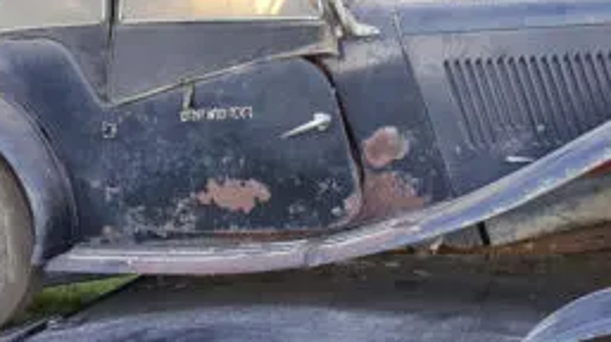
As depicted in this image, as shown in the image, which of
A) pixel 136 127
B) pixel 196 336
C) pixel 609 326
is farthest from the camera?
pixel 136 127

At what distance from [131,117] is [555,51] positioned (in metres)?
1.66

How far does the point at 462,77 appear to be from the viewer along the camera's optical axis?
403 cm

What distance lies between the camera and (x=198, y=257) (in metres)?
4.09

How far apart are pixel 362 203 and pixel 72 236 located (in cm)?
119

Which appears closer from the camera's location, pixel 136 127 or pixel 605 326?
pixel 605 326

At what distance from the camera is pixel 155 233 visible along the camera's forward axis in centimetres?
436

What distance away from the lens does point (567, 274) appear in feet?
14.3

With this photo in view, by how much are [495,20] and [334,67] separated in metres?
0.63

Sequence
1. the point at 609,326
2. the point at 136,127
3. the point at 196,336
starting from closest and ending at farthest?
the point at 609,326, the point at 196,336, the point at 136,127

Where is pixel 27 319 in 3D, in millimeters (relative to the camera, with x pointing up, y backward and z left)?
(-643, -4747, 1203)

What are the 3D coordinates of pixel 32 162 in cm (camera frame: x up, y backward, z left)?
(3, -426, 107)

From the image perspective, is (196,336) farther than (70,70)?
No

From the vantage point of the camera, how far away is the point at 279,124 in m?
4.11

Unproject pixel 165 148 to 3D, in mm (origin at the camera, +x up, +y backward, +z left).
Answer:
(89, -4281, 550)

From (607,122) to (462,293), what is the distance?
34.8 inches

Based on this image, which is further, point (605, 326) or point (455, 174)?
point (455, 174)

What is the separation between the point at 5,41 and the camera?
456 cm

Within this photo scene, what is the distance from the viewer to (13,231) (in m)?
4.38

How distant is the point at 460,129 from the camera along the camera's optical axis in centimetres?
405

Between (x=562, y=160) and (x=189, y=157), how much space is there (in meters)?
1.47

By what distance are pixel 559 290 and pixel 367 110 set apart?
100cm

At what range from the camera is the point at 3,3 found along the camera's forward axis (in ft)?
15.1
